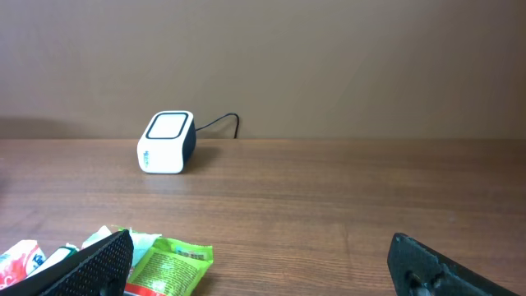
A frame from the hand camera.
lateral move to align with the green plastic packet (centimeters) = left: 9
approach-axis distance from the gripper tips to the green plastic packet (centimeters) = 12
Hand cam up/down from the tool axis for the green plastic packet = down
